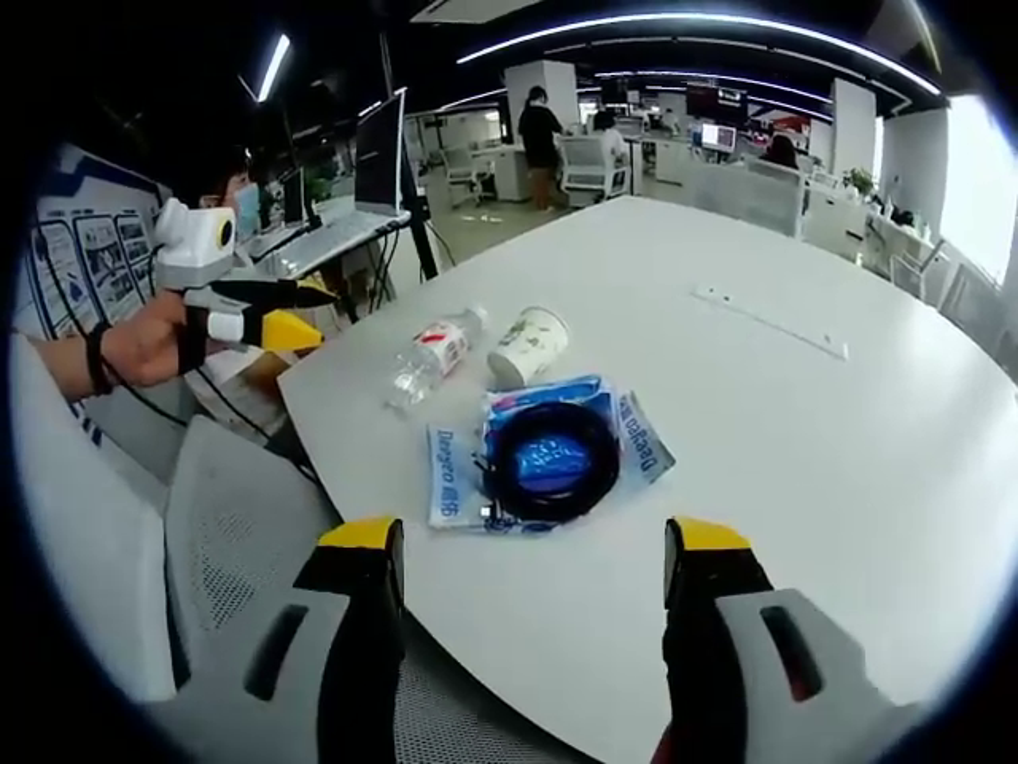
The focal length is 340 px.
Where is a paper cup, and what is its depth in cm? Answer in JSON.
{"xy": [535, 341], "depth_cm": 35.7}
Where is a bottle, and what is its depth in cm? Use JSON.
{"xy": [436, 350], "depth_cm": 37.6}
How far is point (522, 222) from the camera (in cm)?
322.6
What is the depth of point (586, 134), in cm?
247.2
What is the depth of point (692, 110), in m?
2.161
